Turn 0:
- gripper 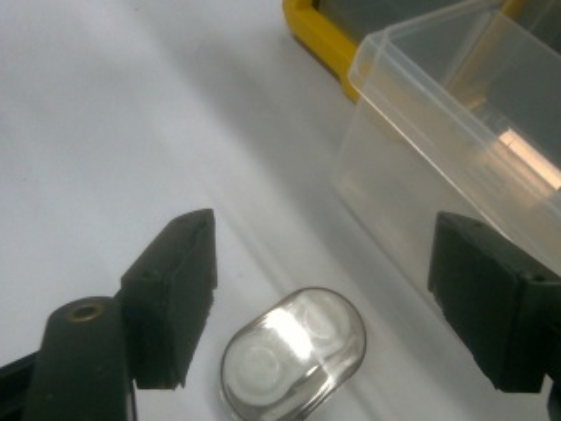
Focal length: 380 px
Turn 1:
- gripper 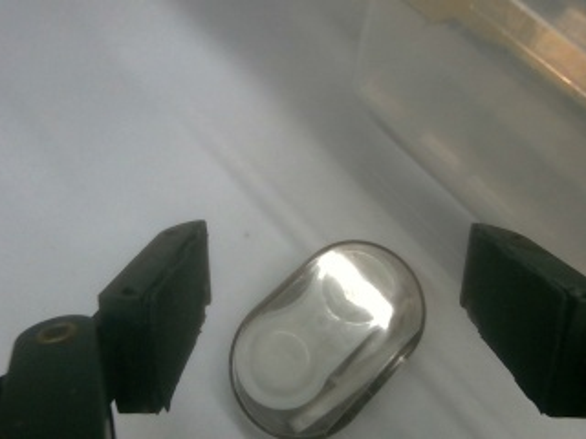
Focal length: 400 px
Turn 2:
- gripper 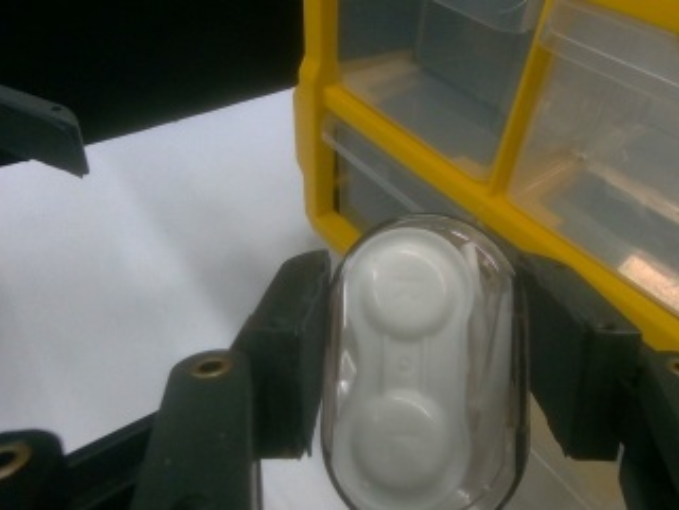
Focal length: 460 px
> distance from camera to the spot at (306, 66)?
26.1cm
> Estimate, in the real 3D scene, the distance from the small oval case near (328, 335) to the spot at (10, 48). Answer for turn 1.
17.5cm
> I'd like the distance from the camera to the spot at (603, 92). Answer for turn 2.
14.8cm
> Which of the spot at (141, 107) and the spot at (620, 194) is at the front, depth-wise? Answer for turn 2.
the spot at (620, 194)
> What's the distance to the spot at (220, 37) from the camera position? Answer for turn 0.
27.1cm
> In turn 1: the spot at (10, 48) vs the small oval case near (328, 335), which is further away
the spot at (10, 48)
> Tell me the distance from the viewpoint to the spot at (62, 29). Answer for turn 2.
37.7cm
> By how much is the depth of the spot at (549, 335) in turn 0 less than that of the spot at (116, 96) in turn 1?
9.3cm
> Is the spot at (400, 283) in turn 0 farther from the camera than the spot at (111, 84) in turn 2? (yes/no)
no
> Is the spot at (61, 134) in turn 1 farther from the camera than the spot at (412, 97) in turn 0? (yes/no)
yes
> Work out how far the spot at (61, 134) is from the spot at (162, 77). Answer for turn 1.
4.5cm
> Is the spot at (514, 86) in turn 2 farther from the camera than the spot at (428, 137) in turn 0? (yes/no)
yes
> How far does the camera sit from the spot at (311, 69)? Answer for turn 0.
26.9cm
